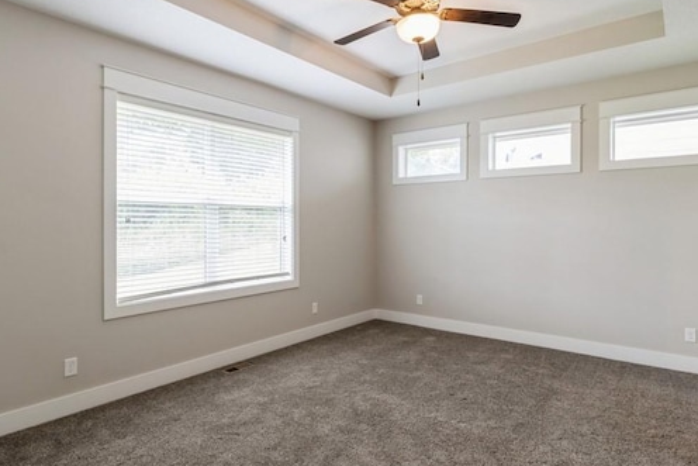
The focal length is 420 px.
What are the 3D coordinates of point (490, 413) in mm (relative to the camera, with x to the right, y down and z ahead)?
(983, 1245, 2840)

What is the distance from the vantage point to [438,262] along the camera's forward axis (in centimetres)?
512

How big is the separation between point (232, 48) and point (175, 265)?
72.9 inches

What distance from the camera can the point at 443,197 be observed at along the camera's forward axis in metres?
5.06

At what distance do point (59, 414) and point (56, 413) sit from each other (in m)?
0.02

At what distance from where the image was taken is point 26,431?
272cm

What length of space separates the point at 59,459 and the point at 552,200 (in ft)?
14.7

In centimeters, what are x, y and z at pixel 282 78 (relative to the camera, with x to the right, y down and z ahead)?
(-63, -149, 405)

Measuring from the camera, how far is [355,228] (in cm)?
540

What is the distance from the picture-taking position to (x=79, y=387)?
9.90ft

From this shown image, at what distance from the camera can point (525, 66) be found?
3.70m

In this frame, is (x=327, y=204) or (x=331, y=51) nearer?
(x=331, y=51)

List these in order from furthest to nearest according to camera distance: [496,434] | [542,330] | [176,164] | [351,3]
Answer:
[542,330] > [176,164] > [351,3] > [496,434]

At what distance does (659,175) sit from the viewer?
366 cm

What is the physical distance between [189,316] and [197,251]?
1.87ft

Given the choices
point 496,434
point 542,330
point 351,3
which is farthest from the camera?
point 542,330

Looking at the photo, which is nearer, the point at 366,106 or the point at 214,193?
the point at 214,193

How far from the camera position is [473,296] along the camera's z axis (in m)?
4.83

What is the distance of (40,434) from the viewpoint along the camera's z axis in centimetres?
268

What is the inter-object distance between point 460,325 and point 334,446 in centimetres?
286

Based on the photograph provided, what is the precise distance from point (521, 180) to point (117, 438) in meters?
4.21

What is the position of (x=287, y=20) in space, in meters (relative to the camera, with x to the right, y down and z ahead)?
(-0.48, -1.69, 3.34)
